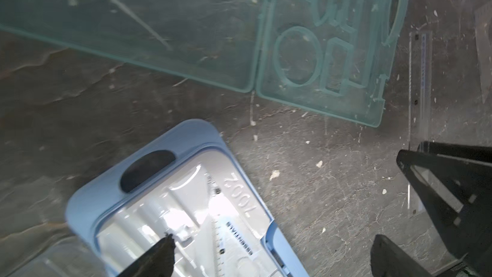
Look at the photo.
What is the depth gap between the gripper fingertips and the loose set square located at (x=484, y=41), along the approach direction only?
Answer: 28.1 centimeters
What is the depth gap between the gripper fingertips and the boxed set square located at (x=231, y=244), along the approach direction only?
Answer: 4.3 centimeters
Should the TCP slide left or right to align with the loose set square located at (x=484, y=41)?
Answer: right
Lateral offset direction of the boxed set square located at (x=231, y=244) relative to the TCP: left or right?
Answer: left
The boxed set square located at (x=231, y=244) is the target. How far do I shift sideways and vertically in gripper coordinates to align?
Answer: left: 3.2 centimeters, down: 5.4 centimeters
